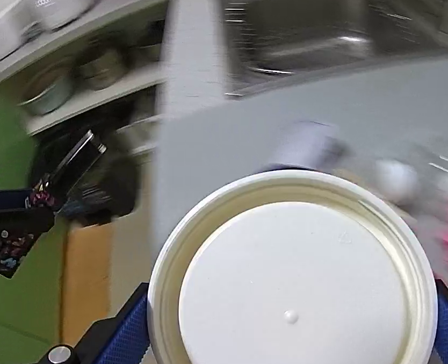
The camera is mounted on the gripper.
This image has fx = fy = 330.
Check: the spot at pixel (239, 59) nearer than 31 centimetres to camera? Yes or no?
No

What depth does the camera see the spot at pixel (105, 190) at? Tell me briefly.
Its depth is about 132.3 centimetres.

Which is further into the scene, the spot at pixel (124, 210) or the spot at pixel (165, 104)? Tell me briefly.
The spot at pixel (124, 210).

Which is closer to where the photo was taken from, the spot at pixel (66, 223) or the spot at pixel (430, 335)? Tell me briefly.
The closer one is the spot at pixel (430, 335).

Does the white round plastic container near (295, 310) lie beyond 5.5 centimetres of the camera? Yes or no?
Yes

